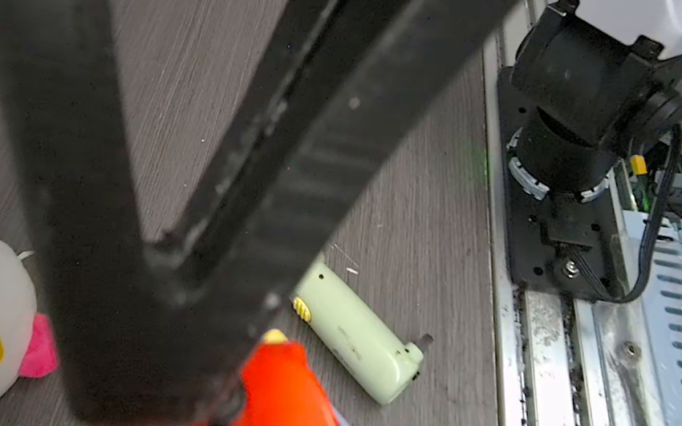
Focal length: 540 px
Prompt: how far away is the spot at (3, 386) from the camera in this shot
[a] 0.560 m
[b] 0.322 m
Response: [b]

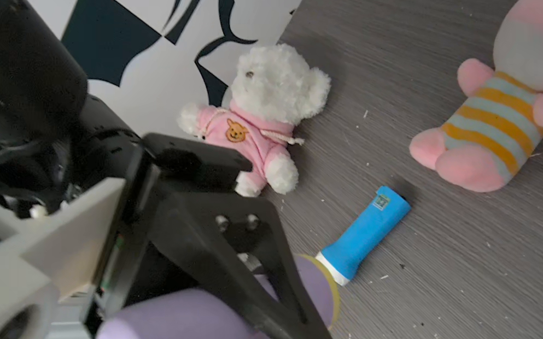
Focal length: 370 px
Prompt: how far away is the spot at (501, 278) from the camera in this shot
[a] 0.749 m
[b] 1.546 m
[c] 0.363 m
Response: [c]

